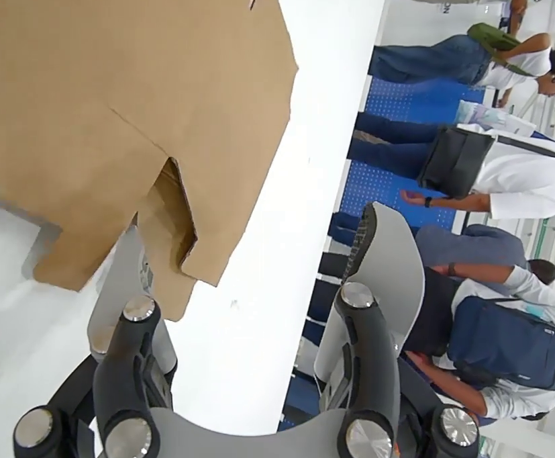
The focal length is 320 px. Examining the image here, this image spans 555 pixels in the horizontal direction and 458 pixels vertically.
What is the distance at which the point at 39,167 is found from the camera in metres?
0.097

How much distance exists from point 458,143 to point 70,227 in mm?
1852

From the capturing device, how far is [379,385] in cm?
7.0

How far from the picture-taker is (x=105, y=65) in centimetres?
10.6

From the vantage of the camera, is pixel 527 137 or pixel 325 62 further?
pixel 527 137

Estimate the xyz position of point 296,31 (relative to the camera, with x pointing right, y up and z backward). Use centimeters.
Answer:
(1.3, 14.8, -24.0)

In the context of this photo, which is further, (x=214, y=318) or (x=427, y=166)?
(x=427, y=166)

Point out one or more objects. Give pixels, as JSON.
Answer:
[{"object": "carton", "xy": [78, 46]}]

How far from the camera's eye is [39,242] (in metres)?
0.107

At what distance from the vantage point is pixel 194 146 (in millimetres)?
154

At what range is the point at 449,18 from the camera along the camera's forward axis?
2.878 m

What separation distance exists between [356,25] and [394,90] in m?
2.888

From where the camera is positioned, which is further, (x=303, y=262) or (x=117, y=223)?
(x=303, y=262)

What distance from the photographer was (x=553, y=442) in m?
2.686

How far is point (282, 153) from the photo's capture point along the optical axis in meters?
0.265

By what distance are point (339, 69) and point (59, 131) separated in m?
0.315

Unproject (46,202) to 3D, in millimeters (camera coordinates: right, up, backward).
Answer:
(-74, 8, -101)

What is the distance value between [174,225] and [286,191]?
14.4 cm
